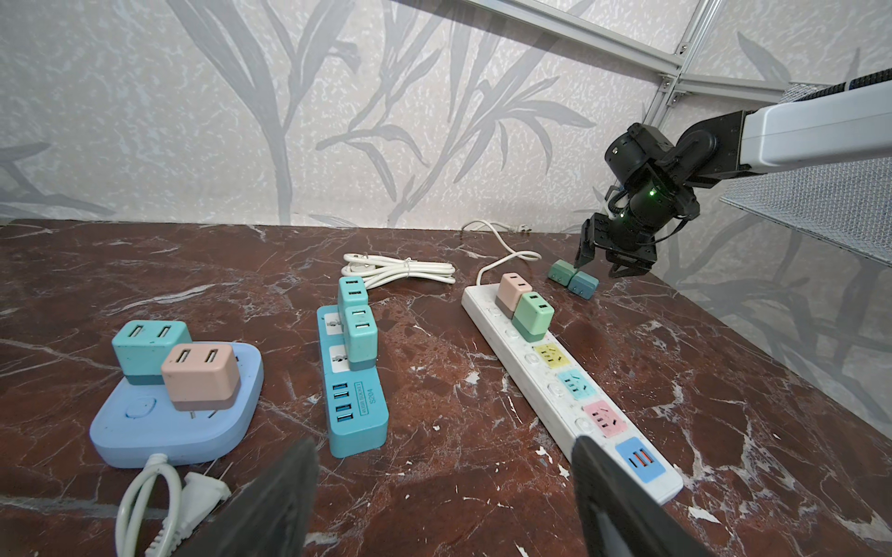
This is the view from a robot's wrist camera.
Input: Looking at a see-through print of this image from the printed side, is the teal power strip at 357,414 to the left or right of the teal charger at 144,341?
Output: right
Input: Seen from the camera, in which direction would pushing the teal power strip at 357,414 sideways first bring it nearer to the teal charger: left or right?
Output: left
